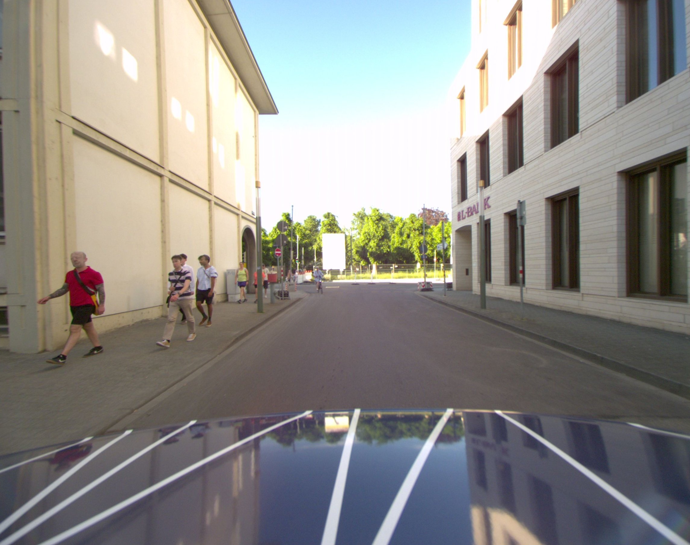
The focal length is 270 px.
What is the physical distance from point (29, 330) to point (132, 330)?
219 centimetres

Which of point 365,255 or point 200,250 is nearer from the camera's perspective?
point 200,250

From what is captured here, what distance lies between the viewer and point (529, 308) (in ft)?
31.0

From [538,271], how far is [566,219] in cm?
184

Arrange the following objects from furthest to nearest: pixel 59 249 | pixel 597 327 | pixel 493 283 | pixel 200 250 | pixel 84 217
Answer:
pixel 493 283 > pixel 200 250 > pixel 597 327 > pixel 84 217 > pixel 59 249

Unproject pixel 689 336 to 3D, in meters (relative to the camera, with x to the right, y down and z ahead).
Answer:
(6.54, 1.23, 4.87)

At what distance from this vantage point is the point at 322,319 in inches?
358

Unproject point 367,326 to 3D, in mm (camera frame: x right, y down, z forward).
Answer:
(668, 1596, 7992)

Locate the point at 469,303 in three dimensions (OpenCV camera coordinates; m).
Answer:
(5.46, 1.37, 11.71)

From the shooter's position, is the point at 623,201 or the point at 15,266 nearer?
the point at 15,266

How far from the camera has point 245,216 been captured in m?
14.4

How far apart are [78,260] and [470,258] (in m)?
16.7

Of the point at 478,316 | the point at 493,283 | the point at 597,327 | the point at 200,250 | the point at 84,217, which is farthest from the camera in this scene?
the point at 493,283

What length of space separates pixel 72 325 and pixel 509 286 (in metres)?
12.9

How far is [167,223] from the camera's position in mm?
8437

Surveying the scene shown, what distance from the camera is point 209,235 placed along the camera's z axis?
10.8 m

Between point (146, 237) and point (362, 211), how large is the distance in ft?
219

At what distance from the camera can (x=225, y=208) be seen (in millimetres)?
12074

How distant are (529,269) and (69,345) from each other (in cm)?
1210

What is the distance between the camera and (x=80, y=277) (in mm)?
4741

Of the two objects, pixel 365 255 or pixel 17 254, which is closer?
pixel 17 254

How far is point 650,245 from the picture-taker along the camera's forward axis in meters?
6.09

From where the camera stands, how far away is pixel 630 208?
612cm
